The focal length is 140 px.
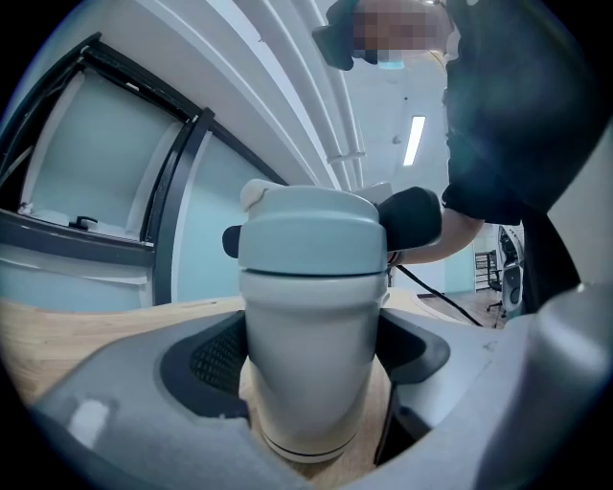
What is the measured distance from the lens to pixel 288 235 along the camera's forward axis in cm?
7.3

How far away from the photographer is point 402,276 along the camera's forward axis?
3.103 meters

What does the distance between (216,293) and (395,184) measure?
4501 millimetres

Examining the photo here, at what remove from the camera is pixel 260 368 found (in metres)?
0.088

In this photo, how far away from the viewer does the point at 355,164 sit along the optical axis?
1.532 meters

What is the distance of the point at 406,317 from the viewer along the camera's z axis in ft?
0.276

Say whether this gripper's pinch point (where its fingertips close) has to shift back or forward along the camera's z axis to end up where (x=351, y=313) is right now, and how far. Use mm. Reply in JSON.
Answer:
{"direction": "back", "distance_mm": 35}

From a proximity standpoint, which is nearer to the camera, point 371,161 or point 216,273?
point 216,273

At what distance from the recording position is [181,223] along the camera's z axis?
64.3cm

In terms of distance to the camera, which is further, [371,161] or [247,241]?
[371,161]

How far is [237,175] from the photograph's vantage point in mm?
1014

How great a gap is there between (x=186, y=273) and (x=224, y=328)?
33.99 inches

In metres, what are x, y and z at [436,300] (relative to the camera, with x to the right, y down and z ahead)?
(2.991, 1.351, 2.590)

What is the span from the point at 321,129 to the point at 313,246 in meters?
1.404

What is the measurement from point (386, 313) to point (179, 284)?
93.2 centimetres

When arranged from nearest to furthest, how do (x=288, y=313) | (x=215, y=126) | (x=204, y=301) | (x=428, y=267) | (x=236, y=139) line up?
(x=288, y=313) → (x=204, y=301) → (x=215, y=126) → (x=236, y=139) → (x=428, y=267)

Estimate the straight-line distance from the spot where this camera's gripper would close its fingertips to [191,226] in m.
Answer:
0.913

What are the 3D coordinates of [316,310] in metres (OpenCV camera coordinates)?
(0.004, 0.035, 0.071)

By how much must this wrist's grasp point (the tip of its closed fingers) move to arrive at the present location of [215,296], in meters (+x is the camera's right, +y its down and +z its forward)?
(-0.606, 0.290, 0.702)

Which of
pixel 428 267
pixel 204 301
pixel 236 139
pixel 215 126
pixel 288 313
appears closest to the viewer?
pixel 288 313

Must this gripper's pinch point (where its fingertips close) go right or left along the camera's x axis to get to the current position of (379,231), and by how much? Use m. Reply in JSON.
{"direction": "right", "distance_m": 0.037}

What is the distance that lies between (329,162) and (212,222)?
1306 millimetres

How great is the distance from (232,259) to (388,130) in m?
3.137

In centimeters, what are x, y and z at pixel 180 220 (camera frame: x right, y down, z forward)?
(-70.1, -12.6, 63.6)

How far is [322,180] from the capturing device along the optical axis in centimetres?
184.7

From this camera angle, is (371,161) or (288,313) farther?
(371,161)

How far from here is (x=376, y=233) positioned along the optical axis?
0.271ft
